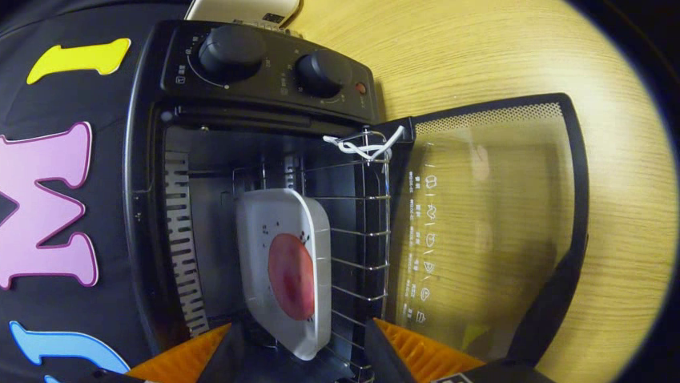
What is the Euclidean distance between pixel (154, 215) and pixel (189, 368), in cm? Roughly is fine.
8 cm

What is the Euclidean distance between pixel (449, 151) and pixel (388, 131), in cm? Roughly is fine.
5 cm

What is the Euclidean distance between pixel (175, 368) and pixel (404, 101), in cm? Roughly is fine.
25 cm

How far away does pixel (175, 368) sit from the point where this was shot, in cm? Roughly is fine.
7 cm

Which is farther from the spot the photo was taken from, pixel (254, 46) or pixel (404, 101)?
pixel (404, 101)

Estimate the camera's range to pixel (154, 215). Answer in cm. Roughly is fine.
10 cm

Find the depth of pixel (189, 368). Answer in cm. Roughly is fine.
7 cm

